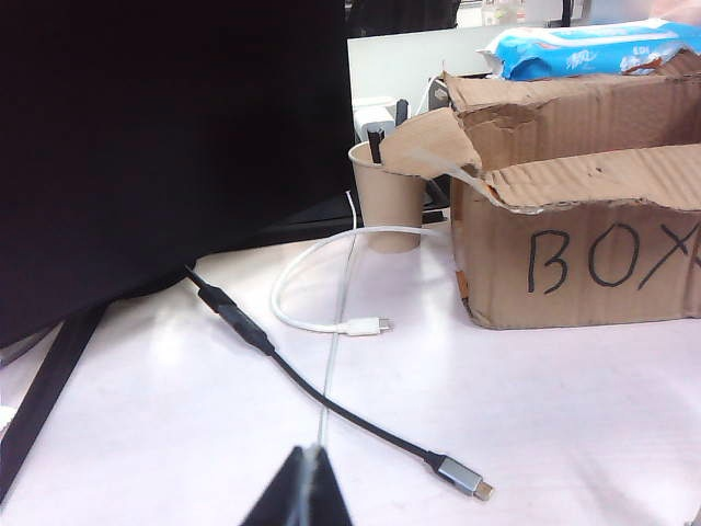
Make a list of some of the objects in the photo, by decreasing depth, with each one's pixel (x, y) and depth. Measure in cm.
- white power adapter: [366, 118]; 58.7 cm
- blue wet wipes pack: [518, 53]; 46.1 cm
- brown paper cup: [387, 198]; 44.6 cm
- white usb-c cable: [366, 326]; 37.5 cm
- black monitor: [141, 140]; 34.3 cm
- black usb-c adapter cable: [466, 480]; 25.4 cm
- cardboard box: [576, 201]; 25.1 cm

